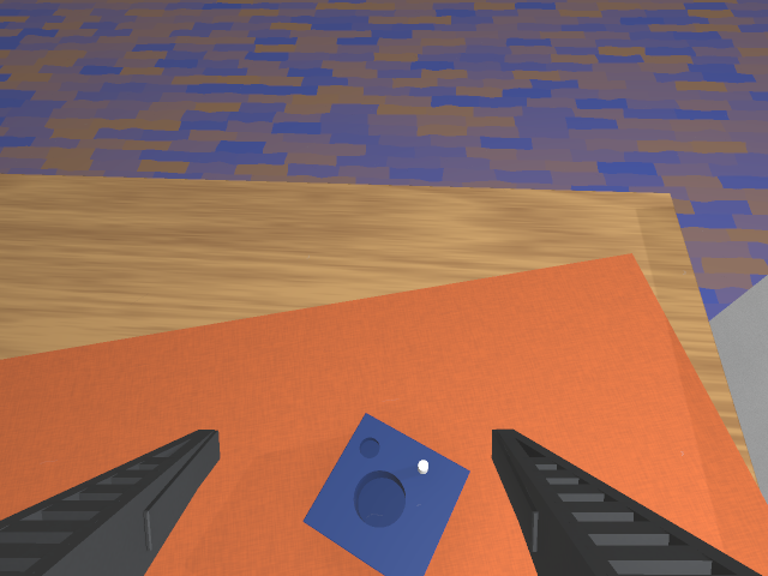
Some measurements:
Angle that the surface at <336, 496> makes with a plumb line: 90 deg
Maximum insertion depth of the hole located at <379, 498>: 34 millimeters
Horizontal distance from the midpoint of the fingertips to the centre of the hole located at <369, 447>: 49 millimeters
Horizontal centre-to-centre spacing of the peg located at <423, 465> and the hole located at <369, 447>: 41 millimeters
